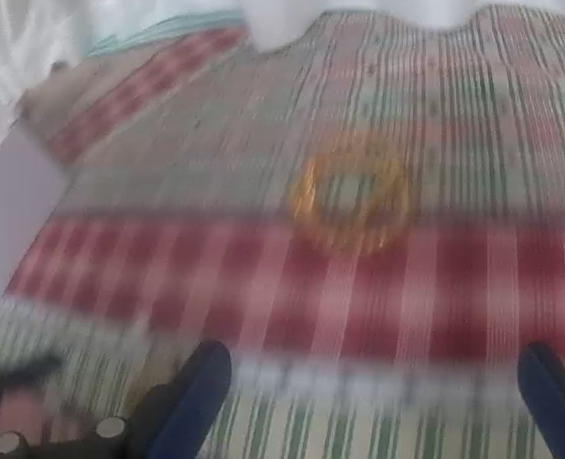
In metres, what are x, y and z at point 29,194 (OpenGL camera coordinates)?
(-0.261, 0.033, -0.355)

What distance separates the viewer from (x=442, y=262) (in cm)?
20.7

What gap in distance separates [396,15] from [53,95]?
548 millimetres

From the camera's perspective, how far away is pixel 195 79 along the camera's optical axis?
0.412m

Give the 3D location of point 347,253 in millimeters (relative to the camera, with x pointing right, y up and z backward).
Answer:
(38, -14, -233)

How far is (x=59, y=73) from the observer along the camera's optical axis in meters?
0.621

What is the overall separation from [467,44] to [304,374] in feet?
0.964

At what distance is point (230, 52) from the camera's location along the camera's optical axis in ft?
1.379

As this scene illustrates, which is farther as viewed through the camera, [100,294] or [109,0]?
[109,0]

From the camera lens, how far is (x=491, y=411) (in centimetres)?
15.6

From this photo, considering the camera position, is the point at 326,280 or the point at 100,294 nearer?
the point at 326,280

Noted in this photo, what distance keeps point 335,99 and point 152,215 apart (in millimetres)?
172

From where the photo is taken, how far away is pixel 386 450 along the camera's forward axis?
6.54 inches

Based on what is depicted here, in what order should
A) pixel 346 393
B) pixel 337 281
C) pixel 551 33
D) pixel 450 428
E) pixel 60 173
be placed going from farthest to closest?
1. pixel 60 173
2. pixel 551 33
3. pixel 337 281
4. pixel 346 393
5. pixel 450 428

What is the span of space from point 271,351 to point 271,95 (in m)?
0.224

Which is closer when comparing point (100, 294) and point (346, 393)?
point (346, 393)

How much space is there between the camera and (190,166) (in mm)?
329

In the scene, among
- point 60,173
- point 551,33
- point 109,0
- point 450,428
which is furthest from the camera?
point 109,0

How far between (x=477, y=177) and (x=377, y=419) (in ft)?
0.504

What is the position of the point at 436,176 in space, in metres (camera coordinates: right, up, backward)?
(0.094, 0.033, -0.239)

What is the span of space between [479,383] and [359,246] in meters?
0.103

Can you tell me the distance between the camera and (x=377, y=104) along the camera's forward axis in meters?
0.294

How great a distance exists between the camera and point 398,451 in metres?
0.164
